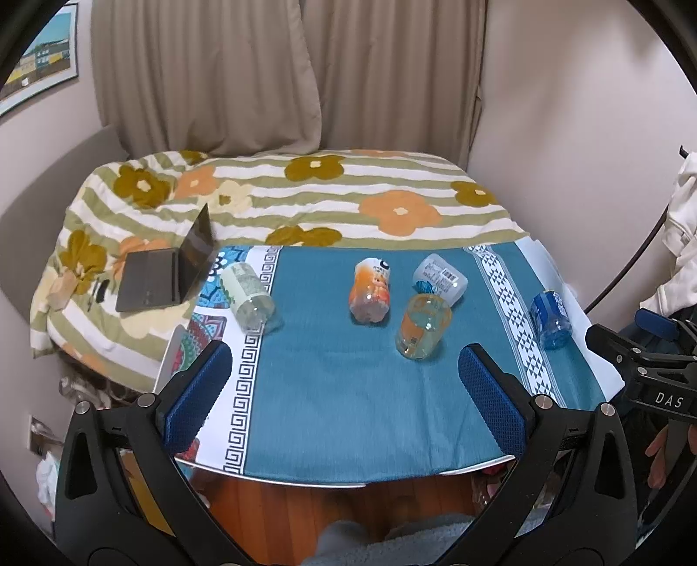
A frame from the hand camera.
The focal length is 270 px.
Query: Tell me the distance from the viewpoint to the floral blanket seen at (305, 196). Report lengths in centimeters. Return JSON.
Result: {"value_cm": 98.9}
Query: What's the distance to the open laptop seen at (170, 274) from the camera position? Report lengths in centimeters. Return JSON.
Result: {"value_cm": 70.5}
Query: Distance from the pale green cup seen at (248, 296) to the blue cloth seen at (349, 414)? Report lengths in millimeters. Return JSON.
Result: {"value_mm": 204}
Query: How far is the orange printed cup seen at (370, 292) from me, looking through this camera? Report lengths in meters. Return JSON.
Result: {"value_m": 0.368}
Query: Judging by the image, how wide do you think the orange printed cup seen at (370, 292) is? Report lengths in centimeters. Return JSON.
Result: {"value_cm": 5.5}
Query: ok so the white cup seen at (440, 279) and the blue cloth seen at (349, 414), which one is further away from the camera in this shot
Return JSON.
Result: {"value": "white cup"}
